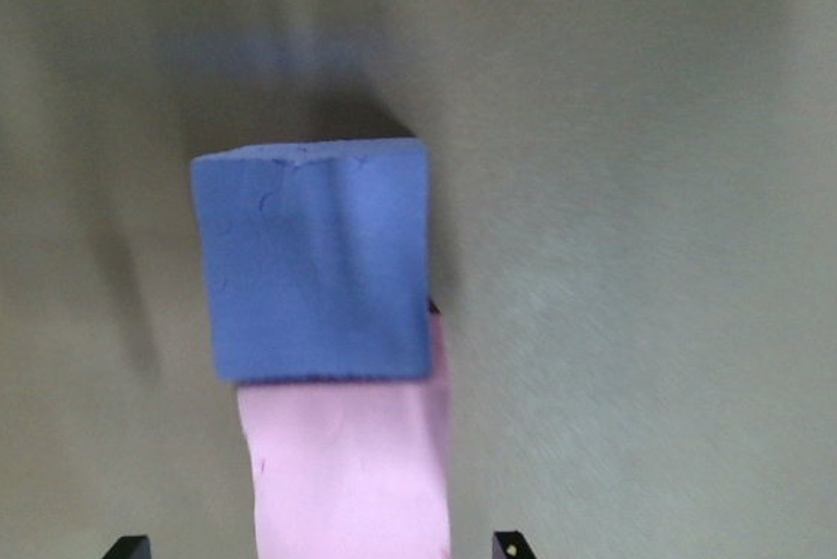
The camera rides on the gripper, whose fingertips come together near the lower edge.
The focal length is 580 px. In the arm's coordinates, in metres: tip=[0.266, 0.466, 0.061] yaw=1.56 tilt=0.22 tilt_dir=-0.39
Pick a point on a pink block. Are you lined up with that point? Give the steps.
Pink block: pixel (349, 454)
Spot straight below the gripper: (324, 535)
Gap right in the picture ≈ 0.008 m
Gap up in the picture ≈ 0.027 m
Picture right, in the arm's axes = (cos(yaw), sin(yaw)) = (cos(1.56), sin(1.56)) = (0.011, 1.000)
Picture up, in the arm's axes = (-sin(yaw), cos(yaw)) = (-1.000, 0.011)
Move = gap right × picture right + gap up × picture up = 0.008 × (0.011, 1.000) + 0.027 × (-1.000, 0.011) = (-0.027, 0.008) m
Target = tip + move = (0.266, 0.466) + (-0.027, 0.008) = (0.239, 0.474) m
Length of the move = √((-0.027)² + 0.008²) = 0.028 m
Lined up (within 0.02 m)? 0.028 ≥ 0.02, so no
